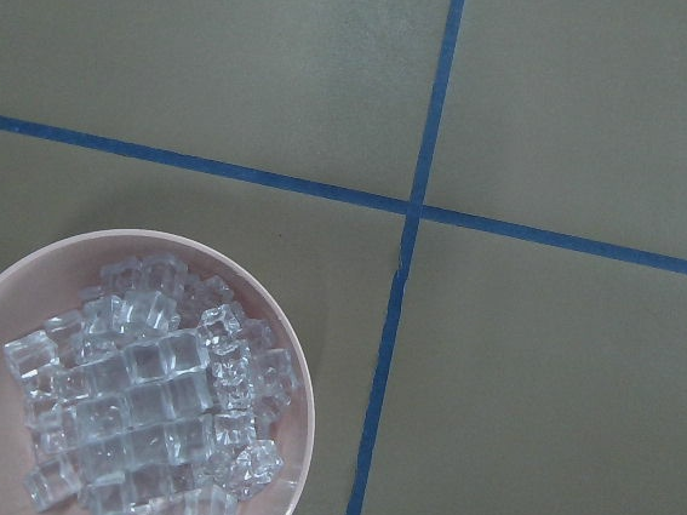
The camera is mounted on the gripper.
Operator: How long would a straight line from the surface at (x=630, y=69) to the surface at (x=217, y=375) be?
Robot: Approximately 366 mm.
Operator: If I'm looking through this camera, how far away is the surface at (x=252, y=52)?
Robot: Approximately 407 mm.
Operator: Which one is more in the foreground, the surface at (x=217, y=375) or the surface at (x=630, y=69)?
Robot: The surface at (x=217, y=375).
Operator: Please compute the straight-line distance between the surface at (x=252, y=52) and the surface at (x=562, y=495).
Robot: Approximately 383 mm.
Operator: In the actual world, the surface at (x=665, y=259) is how far from the surface at (x=30, y=84)?
Robot: Approximately 476 mm.
